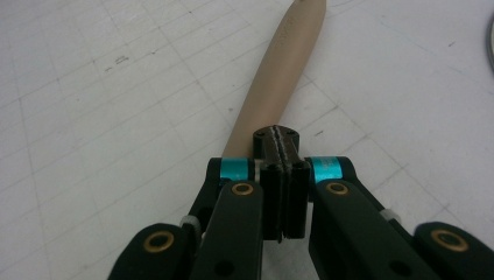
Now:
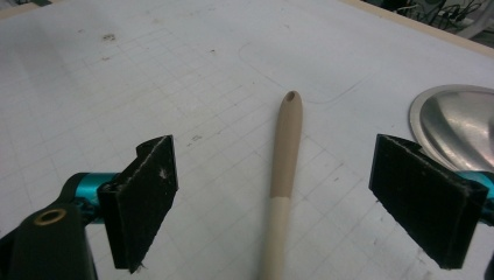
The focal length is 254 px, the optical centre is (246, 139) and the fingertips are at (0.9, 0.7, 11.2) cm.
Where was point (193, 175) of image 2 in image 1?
[100, 113]
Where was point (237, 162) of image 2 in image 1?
[166, 96]
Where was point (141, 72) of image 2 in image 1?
out of view
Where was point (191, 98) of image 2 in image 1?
[134, 4]
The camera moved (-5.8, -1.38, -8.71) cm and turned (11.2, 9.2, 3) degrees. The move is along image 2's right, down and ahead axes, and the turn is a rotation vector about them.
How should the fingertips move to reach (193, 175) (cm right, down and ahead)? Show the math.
Same point in image 1: (100, 113)
Lens distortion: small
Corrected for the turn = (100, 113) rotated by (-11.2, -9.2, -3) degrees = (39, 173)
Shift in x = 39 − 193 = -154 px
Pixels from centre = 39 − 246 = -207 px
Depth = (focal length × move right − pixels from centre × move ahead) / shift = (254 × (-5.8) − (-207) × (-8.71)) / (-154) = (-1473.2 − 1802.97) / (-154) = -3276.17 / (-154) = 21.3 cm
Right of the camera = (x − centre x) × depth / focal length = (193 − 246) × 21.3 / 254 = -4.4 cm
Down from the camera = (y − centre y) × depth / focal length = (175 − 139) × 21.3 / 254 = 3.0 cm
Offset = (right, down, depth) − fingertips = (-4.4, 3.0, 21.3) − (0.9, 0.7, 11.2) = (-5.3, 2.3, 10.1) cm
If I closed now, would that point be between the fingertips? no
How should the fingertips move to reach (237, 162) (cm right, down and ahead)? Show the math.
Same point in image 1: (166, 96)
Lens distortion: small
Corrected for the turn = (166, 96) rotated by (-11.2, -9.2, -3) degrees = (119, 151)
Shift in x = 119 − 237 = -118 px
Pixels from centre = 119 − 246 = -127 px
Depth = (focal length × move right − pixels from centre × move ahead) / shift = (254 × (-5.8) − (-127) × (-8.71)) / (-118) = (-1473.2 − 1106.17) / (-118) = -2579.37 / (-118) = 21.9 cm
Right of the camera = (x − centre x) × depth / focal length = (237 − 246) × 21.9 / 254 = -0.8 cm
Down from the camera = (y − centre y) × depth / focal length = (162 − 139) × 21.9 / 254 = 2.0 cm
Offset = (right, down, depth) − fingertips = (-0.8, 2.0, 21.9) − (0.9, 0.7, 11.2) = (-1.7, 1.3, 10.7) cm
If I closed now, would that point be between the fingertips? no
